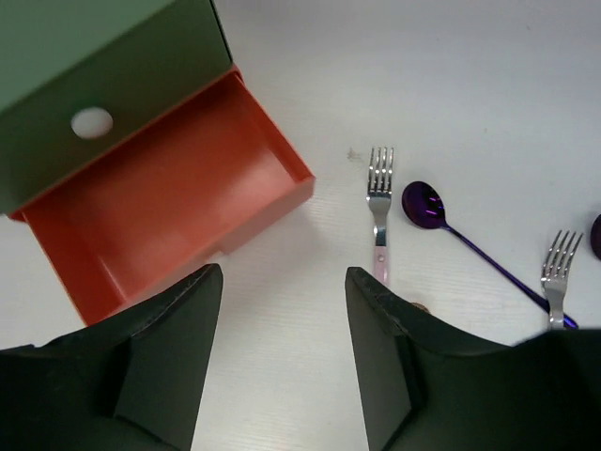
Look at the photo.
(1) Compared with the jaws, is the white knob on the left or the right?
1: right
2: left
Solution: 2
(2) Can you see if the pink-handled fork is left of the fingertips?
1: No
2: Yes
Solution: 1
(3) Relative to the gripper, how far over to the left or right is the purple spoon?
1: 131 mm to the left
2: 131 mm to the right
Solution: 2
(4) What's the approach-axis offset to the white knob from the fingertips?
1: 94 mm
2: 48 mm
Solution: 1
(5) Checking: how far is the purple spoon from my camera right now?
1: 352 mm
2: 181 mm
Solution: 1
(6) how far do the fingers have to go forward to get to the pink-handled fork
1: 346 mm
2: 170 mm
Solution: 2
